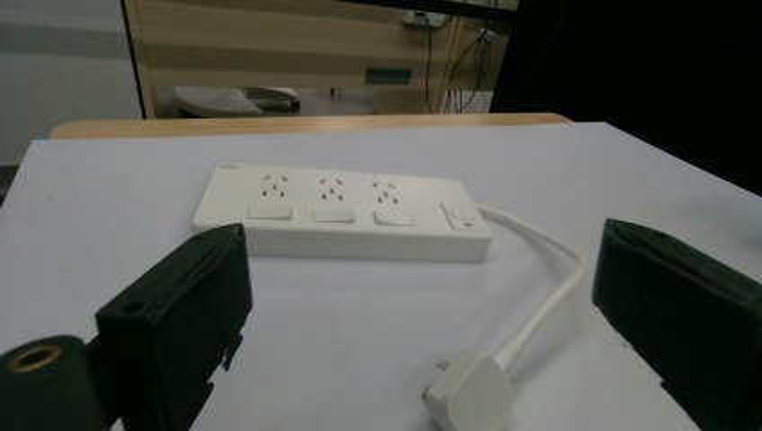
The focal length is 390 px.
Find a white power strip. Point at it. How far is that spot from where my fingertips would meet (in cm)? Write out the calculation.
Where the fingertips would meet: at (414, 241), depth ~ 11.4 cm
White power strip: at (313, 212), depth ~ 28.0 cm
Ahead = object depth - fingertip depth = 28.0 - 11.4 = 16.6 cm
Right of the fingertips ~ -5.8 cm
Down from the fingertips ~ -1.0 cm
Straight-line distance = sqrt(ahead**2 + right**2 + down**2) = sqrt(16.6**2 + (-5.8)**2 + (-1.0)**2) = 17.6 cm
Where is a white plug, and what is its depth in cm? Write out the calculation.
Location: (469, 397)
Edge pixels: (426, 390), (513, 390)
Size in pixels = 513 - 426 = 87 px
Physical size ~ 4.3 cm
Distance from the camera = focal length * physical size / size in pixels = 390 * 4.3 / 87 = 19.3 cm
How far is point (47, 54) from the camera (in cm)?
106.8
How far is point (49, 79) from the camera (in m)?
1.100
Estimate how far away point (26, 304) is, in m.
0.210
